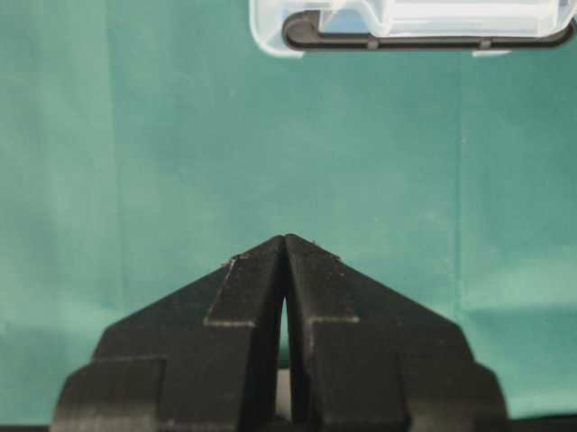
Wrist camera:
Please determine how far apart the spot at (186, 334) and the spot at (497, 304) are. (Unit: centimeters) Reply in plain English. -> The 3D distance between the spot at (186, 334) and the spot at (497, 304) comes to 34.3 centimeters.
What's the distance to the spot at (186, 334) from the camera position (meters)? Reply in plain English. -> In this image, the depth of the spot at (186, 334) is roughly 0.082 meters.
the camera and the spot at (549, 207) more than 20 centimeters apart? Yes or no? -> Yes.
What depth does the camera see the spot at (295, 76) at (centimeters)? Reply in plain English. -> Seen from the camera, the spot at (295, 76) lies at a depth of 35.9 centimeters.
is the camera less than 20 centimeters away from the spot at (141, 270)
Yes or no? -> No.
